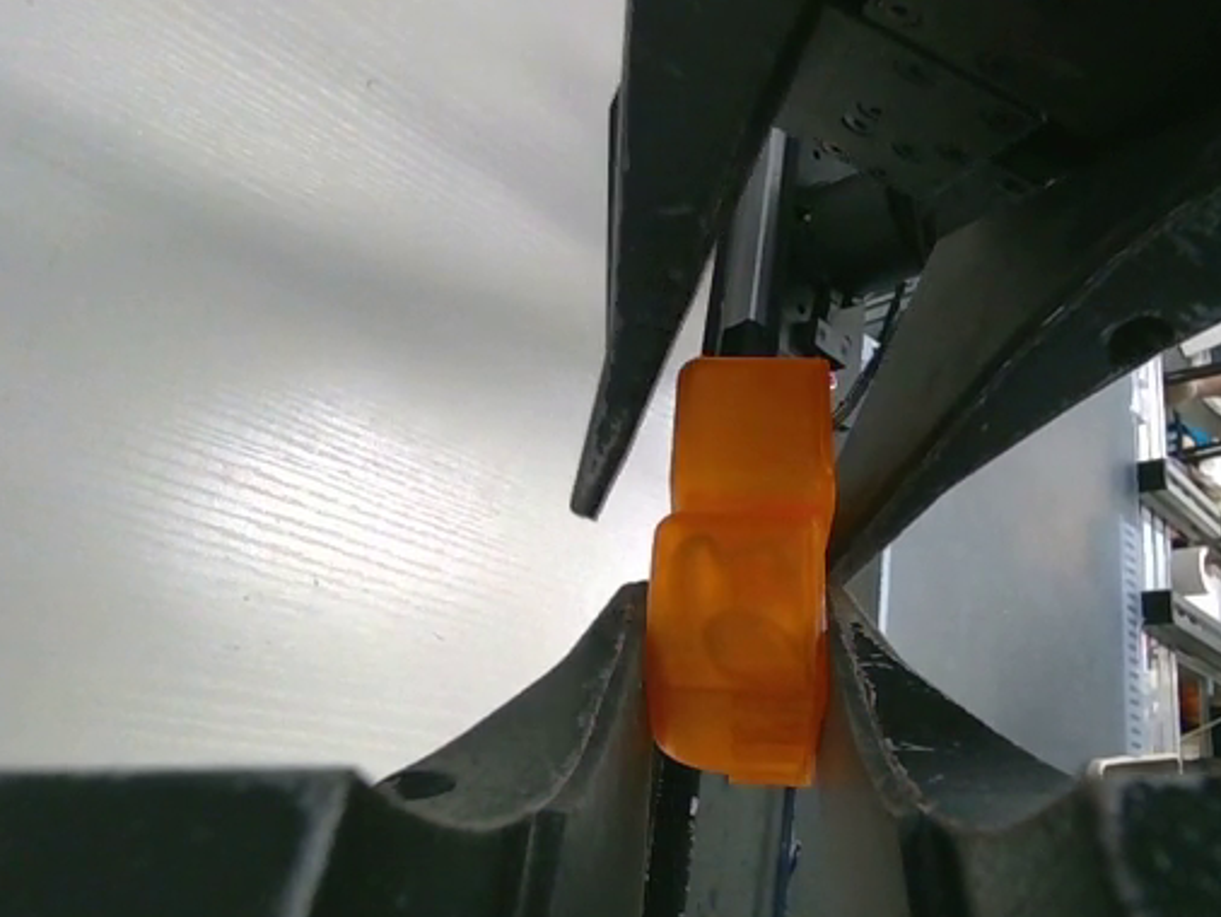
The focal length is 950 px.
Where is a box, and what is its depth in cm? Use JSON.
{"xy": [744, 582], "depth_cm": 12.7}
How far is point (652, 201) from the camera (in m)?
0.12
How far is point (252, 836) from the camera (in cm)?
3.7
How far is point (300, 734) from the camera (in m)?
0.29
